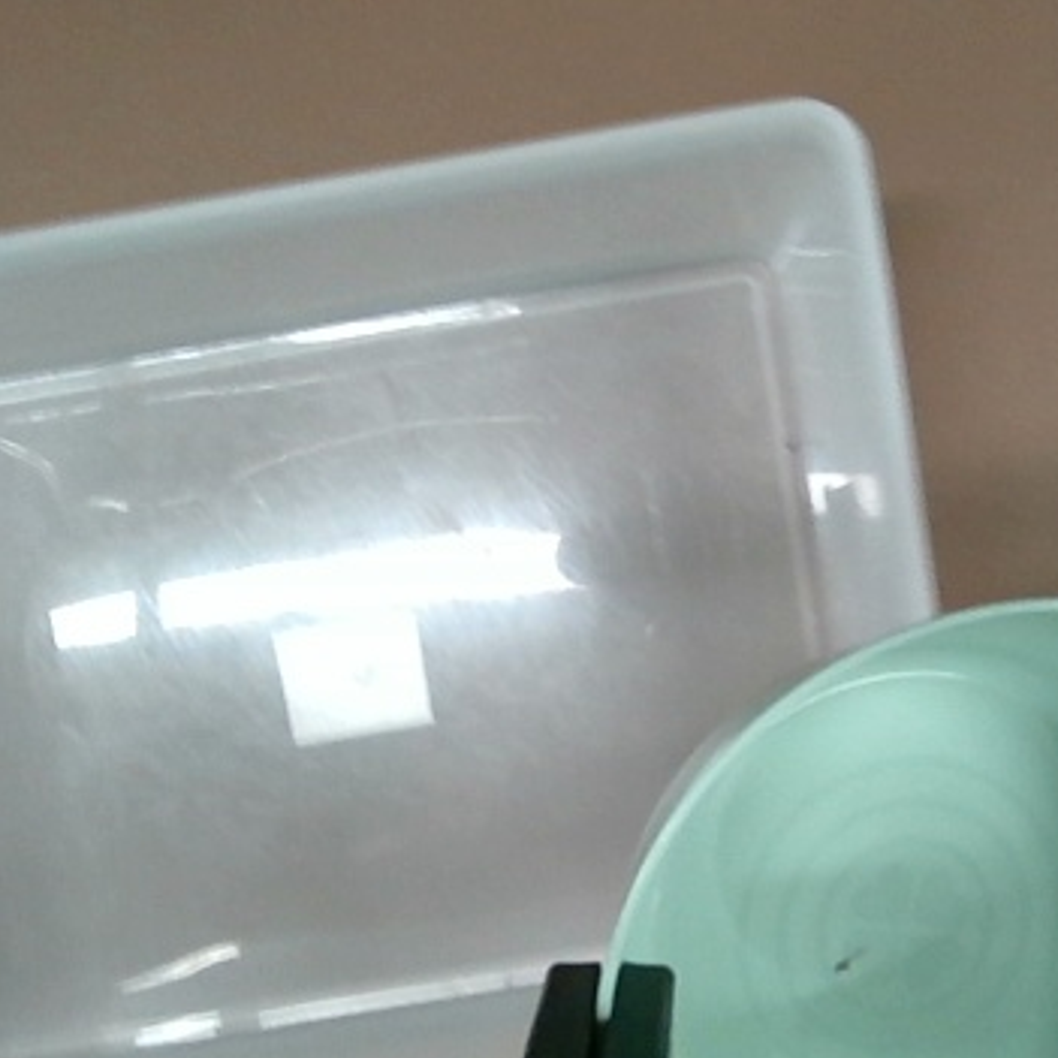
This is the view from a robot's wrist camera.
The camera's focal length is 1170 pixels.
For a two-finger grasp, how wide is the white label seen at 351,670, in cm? Around 4.5 centimeters across.
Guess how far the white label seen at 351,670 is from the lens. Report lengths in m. That's 0.371 meters.
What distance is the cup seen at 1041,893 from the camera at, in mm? It's roughly 212 millimeters from the lens.
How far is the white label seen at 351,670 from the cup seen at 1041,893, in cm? It comes to 23.6 centimeters.
